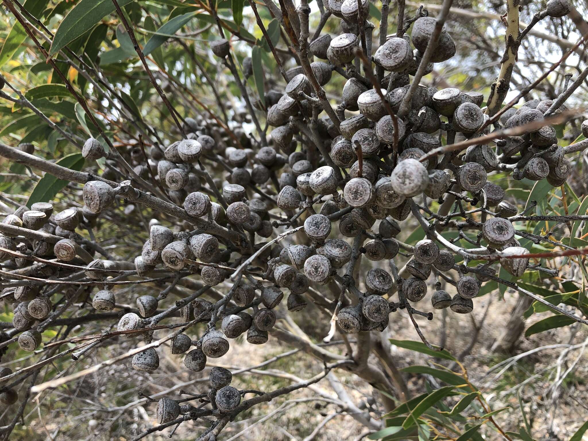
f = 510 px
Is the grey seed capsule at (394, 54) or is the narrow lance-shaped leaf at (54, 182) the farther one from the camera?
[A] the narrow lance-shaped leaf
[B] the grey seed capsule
[A] the narrow lance-shaped leaf
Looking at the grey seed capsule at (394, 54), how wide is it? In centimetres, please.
1.2 centimetres
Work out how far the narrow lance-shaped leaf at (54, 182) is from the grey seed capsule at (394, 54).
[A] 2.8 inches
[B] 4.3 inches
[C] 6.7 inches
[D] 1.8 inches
[C] 6.7 inches
